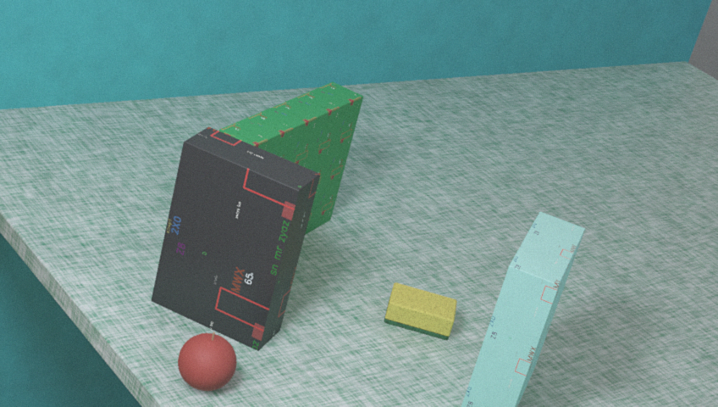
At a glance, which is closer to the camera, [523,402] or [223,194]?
[223,194]

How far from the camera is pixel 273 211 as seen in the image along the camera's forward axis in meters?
1.623

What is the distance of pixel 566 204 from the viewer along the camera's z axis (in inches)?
90.60

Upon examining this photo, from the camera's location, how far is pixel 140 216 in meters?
1.924

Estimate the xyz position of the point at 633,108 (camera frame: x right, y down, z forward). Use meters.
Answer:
(0.556, -0.193, 2.787)

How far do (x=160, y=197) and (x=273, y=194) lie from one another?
412 millimetres

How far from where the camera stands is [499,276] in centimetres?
202.3

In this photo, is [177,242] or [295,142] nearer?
[177,242]

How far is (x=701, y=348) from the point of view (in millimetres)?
1983

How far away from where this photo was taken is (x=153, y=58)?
2229mm

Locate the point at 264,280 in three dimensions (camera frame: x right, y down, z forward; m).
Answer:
(-0.114, 0.093, 1.662)

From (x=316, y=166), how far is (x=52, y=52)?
1.591 ft

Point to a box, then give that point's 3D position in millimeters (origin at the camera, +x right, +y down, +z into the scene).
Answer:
(234, 236), at (-150, 40, 1658)

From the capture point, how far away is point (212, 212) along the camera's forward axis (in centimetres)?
165.8

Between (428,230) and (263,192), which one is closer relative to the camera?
(263,192)

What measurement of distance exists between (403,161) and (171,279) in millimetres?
674

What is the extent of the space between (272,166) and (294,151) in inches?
7.97

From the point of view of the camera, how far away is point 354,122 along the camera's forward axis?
196.8 cm
